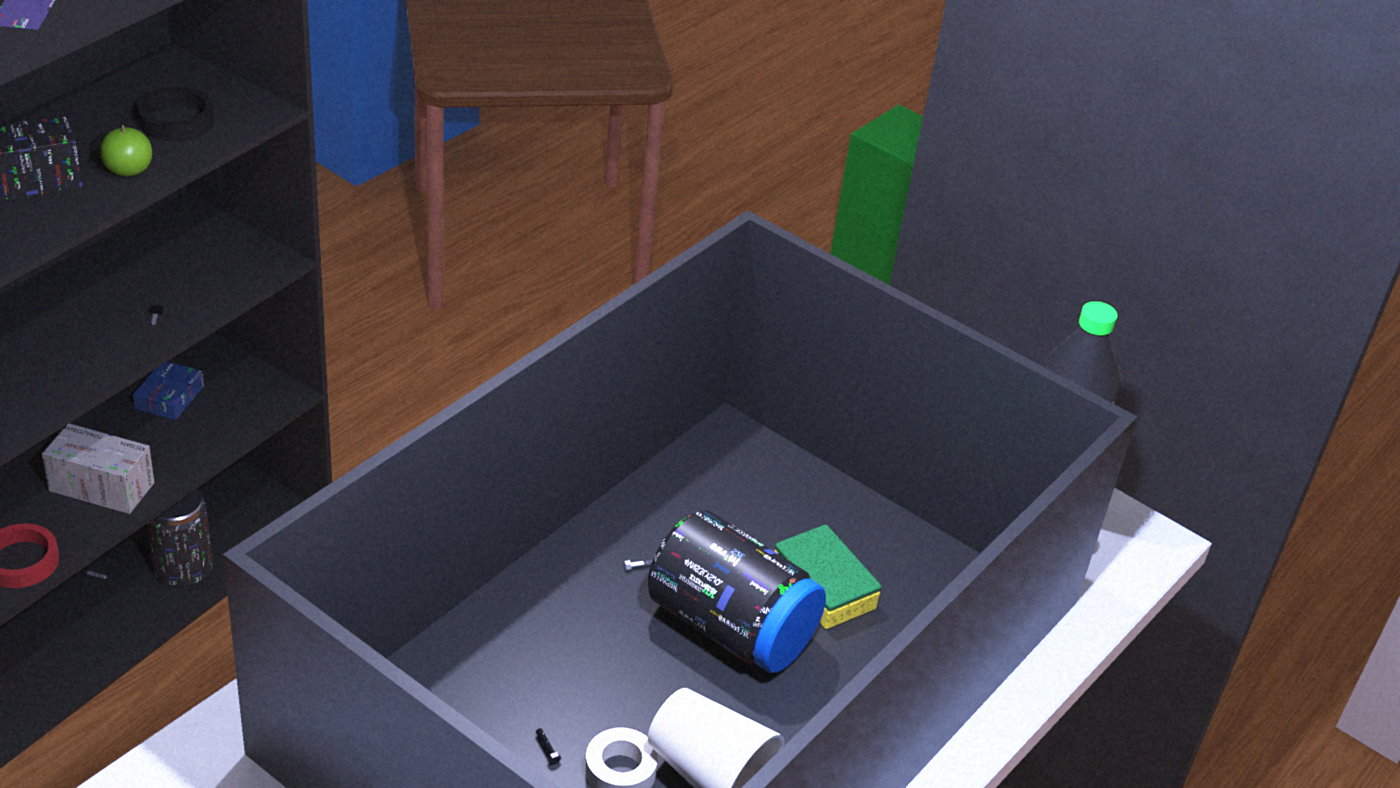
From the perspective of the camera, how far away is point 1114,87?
1.815 meters

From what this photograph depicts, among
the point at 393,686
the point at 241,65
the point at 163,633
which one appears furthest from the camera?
the point at 163,633

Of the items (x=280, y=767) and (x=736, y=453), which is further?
(x=736, y=453)

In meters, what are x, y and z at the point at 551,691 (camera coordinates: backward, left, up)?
(-1.489, 0.120, -0.241)

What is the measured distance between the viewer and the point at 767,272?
1.661m

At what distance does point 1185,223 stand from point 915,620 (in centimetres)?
71.9

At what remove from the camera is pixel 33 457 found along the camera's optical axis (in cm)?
260.7

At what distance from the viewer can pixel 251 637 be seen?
1.310 meters

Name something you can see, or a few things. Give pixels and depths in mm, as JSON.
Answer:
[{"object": "cup", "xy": [711, 741], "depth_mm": 1378}, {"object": "bolt", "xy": [548, 747], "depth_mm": 1437}]

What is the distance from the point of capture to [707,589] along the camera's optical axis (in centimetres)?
149.4

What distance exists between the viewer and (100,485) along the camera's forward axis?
2.519 metres

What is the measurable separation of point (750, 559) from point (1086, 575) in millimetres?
344

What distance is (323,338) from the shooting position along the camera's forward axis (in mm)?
2702

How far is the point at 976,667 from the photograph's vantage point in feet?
4.758

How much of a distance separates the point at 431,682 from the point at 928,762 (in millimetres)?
405

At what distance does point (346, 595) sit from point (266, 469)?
1622 mm

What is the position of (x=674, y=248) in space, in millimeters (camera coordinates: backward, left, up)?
(-3575, 50, 283)

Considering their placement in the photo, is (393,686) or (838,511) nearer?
(393,686)
